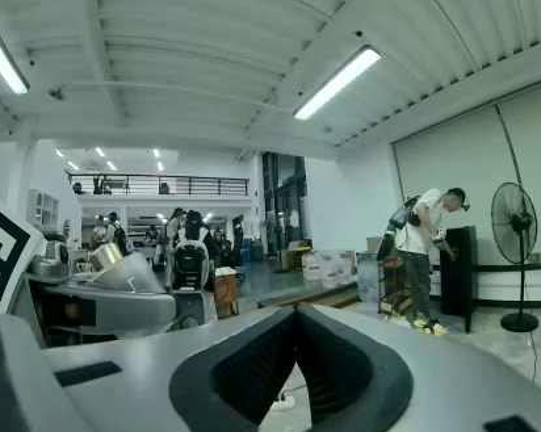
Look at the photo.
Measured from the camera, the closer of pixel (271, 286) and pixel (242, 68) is pixel (242, 68).
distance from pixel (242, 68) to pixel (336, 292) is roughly 3.3 m
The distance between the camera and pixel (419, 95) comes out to 2.0 m.
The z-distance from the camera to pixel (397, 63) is 1.5 m.
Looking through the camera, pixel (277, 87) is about 2.0 m away.
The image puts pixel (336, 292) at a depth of 3.0 m.
